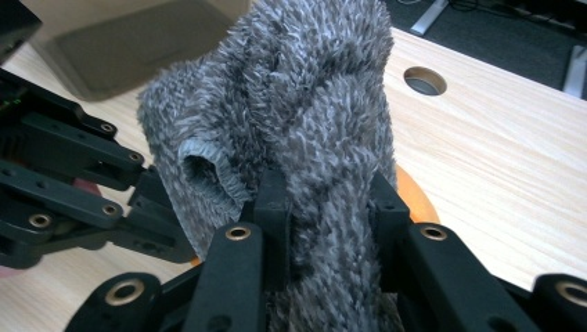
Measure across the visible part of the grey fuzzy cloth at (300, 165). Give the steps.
True size ≈ 8.3 cm
Opposite edges: (160, 170), (393, 163)
Size in pixels = √((393 − 160)² + (170 − 163)²) = 233 px
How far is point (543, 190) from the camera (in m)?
0.270
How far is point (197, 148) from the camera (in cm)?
8.5
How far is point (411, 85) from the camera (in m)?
0.346
